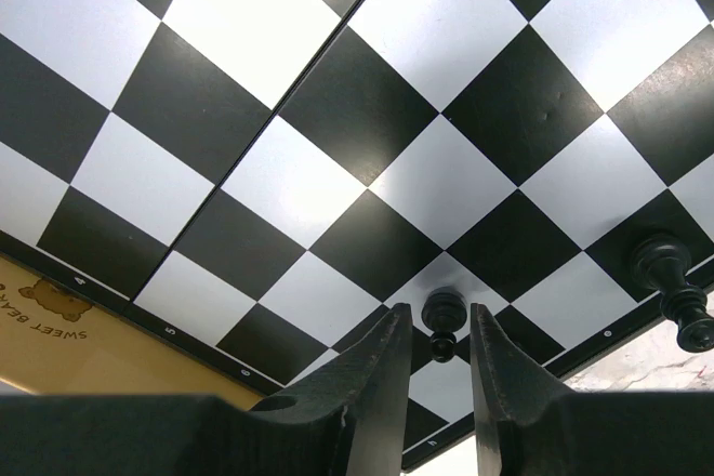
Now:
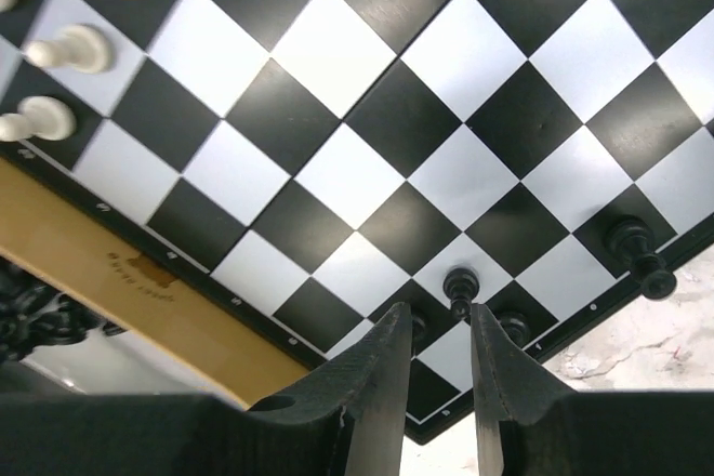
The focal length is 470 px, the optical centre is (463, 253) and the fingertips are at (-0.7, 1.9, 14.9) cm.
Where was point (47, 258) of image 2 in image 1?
out of view
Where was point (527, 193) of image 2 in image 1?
[527, 202]
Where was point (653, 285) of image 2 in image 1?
[695, 335]
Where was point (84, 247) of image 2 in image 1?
out of view
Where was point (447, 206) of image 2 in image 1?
[422, 219]
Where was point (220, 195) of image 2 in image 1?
[125, 208]
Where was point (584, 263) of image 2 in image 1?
[599, 285]
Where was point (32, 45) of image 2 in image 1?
out of view
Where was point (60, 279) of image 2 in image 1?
out of view
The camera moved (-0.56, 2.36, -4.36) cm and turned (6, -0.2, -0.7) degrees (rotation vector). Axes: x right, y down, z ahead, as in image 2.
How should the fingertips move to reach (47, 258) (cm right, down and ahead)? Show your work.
Match in image 1: out of view, so can't triangulate
Estimated depth ≈ 17.3 cm
Right of the camera ≈ -15.5 cm
Down from the camera ≈ 0.2 cm
Offset = (right, down, depth) − fingertips = (-15.5, 0.2, 17.3) − (-0.7, 1.9, 14.9) = (-14.8, -1.7, 2.4) cm
Is that point where the fingertips would close? no
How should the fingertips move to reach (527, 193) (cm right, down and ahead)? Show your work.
Match in image 1: (527, 202)
Lens distortion: small
With the camera's turn undone = (527, 202) rotated by (-6, 0.2, 0.7) degrees = (529, 252)
Disparity in y = 252 − 193 = 59 px
Pixels from centre = 252 − 253 = -1 px
Depth = (focal length × move down − pixels from centre × move ahead) / disparity = (470 × 2.36 − (-1) × (-4.36)) / 59 = (1109.2 − 4.36) / 59 = 1104.84 / 59 = 18.7 cm
Right of the camera = (x − centre x) × depth / focal length = (527 − 463) × 18.7 / 470 = 2.5 cm
Down from the camera = (y − centre y) × depth / focal length = (193 − 253) × 18.7 / 470 = -2.4 cm
Offset = (right, down, depth) − fingertips = (2.5, -2.4, 18.7) − (-0.7, 1.9, 14.9) = (3.2, -4.3, 3.8) cm
Is that point where the fingertips would close? no
